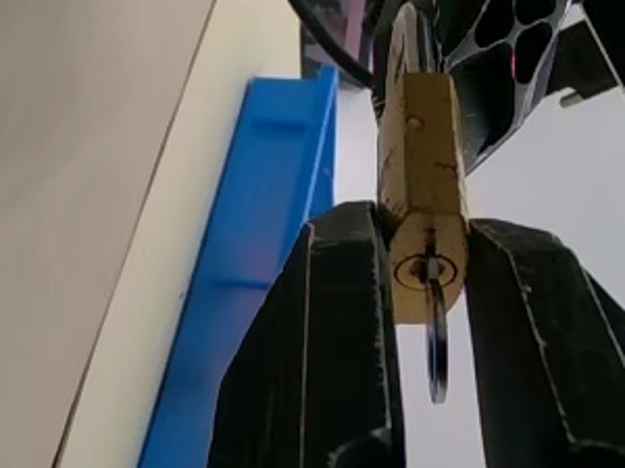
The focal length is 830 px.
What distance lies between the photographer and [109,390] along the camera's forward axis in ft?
1.204

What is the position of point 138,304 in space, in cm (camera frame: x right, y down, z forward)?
(-8.1, 3.3, 39.4)

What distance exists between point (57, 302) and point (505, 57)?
0.210m

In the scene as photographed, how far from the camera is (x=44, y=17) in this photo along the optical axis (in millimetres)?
250

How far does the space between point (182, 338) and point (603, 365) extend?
41.3 centimetres

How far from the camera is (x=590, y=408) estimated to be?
0.064 metres

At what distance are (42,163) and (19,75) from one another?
0.034 metres

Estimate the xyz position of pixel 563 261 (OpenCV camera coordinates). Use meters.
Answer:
(0.026, 0.003, 0.085)

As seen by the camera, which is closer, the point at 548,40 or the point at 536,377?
the point at 536,377

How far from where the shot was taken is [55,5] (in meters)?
0.255

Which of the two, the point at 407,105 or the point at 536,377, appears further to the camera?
the point at 407,105

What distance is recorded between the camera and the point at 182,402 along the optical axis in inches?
17.49

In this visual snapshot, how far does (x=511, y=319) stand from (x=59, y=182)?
23.0 cm

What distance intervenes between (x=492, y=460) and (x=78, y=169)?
24.5 cm

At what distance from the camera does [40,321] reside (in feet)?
0.929

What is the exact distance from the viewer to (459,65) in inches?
4.98

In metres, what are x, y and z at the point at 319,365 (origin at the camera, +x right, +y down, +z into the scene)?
(0.001, 0.010, 0.068)

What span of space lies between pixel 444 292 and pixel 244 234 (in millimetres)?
408

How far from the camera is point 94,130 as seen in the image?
1.011ft

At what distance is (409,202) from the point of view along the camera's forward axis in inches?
3.77
